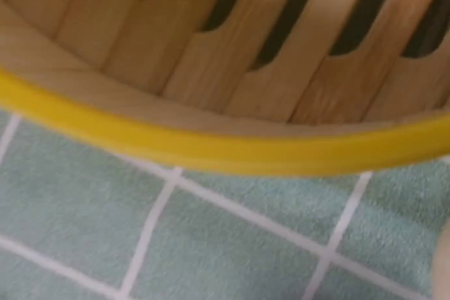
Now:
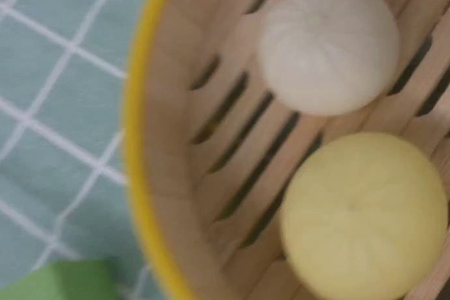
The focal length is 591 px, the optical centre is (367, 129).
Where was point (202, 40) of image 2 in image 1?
out of view
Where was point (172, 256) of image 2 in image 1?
out of view
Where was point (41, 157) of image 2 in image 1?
out of view
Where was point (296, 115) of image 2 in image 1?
out of view
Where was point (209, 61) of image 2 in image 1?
out of view
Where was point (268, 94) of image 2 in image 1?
out of view
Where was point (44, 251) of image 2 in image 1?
out of view
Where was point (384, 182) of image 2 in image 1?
out of view
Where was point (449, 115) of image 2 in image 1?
out of view
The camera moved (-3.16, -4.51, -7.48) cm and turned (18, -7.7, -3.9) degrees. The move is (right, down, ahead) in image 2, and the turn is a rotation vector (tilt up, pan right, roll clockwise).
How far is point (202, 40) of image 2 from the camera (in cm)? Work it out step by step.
Match in image 1: out of view, so can't triangulate
Depth ~ 26.3 cm
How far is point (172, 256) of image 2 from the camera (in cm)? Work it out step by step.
Match in image 1: out of view, so can't triangulate
Depth ~ 21.9 cm
